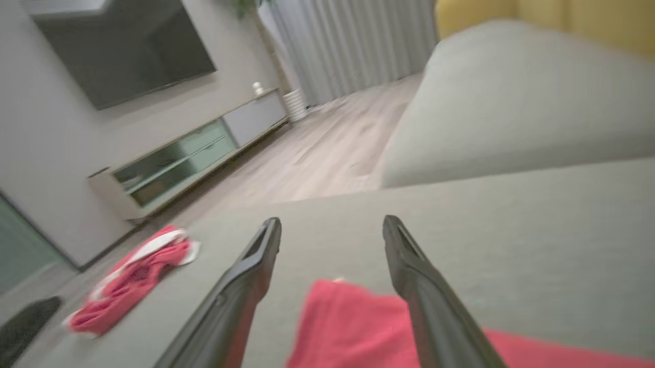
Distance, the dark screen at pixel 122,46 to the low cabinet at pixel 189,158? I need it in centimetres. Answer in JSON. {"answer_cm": 95.6}
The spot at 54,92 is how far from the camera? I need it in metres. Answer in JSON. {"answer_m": 1.552}
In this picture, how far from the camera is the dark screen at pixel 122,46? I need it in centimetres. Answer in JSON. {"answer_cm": 182.9}
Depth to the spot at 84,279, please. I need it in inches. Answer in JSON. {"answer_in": 62.0}
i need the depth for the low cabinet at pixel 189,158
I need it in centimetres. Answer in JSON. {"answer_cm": 202.1}
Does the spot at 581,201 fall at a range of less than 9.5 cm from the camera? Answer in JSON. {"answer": false}
